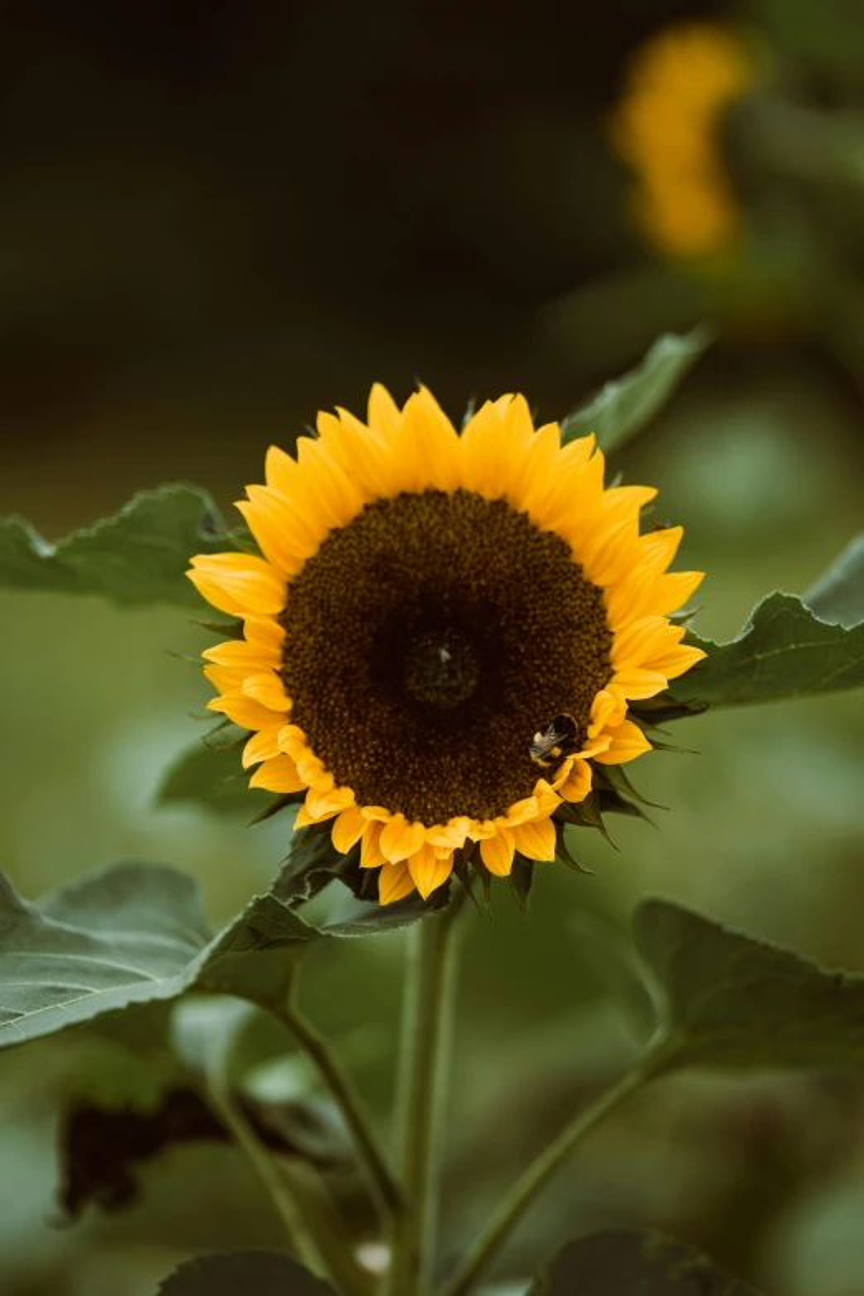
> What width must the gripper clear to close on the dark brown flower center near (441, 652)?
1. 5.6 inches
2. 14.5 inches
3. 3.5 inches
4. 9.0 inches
3
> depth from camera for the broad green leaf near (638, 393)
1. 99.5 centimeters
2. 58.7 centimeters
2
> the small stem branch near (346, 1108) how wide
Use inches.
0.2 inches
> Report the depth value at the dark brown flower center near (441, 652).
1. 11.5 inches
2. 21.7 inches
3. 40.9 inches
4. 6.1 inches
2
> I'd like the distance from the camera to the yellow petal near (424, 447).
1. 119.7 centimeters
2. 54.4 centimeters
2
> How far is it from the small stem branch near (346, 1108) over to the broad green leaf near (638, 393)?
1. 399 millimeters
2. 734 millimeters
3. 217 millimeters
3
